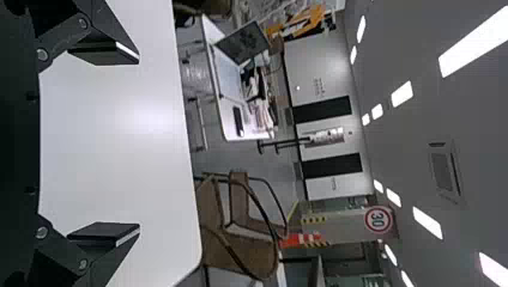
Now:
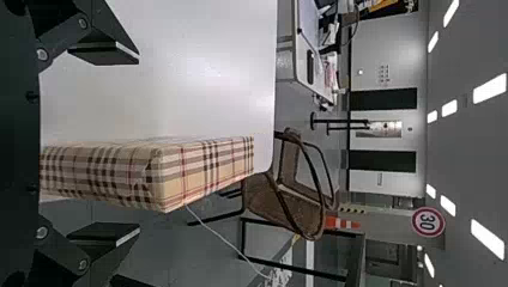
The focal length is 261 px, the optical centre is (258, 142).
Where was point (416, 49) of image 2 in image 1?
[341, 62]
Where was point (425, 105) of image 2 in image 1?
[359, 110]
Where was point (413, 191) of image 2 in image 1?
[365, 189]
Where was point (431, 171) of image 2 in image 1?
[375, 169]
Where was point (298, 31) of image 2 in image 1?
[220, 97]
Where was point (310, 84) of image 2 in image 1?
[240, 136]
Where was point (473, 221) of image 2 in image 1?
[414, 208]
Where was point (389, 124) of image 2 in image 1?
[332, 132]
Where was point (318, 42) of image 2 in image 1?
[243, 94]
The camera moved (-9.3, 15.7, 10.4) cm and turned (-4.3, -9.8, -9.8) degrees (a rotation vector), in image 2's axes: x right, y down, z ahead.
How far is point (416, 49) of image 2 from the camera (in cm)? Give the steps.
Same point in image 1: (341, 62)
Lens distortion: small
Without the rotation = (341, 62) rotated by (4.3, 9.8, 9.8) degrees = (412, 54)
Shift in y = 54 − 49 = 5 px, too small to triangulate
Estimated depth ≈ 881.6 cm
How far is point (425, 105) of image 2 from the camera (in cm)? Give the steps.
Same point in image 1: (359, 110)
Lens distortion: small
Without the rotation = (359, 110) rotated by (4.3, 9.8, 9.8) degrees = (422, 110)
Shift in y = 110 − 105 = 5 px, too small to triangulate
Estimated depth ≈ 884.9 cm
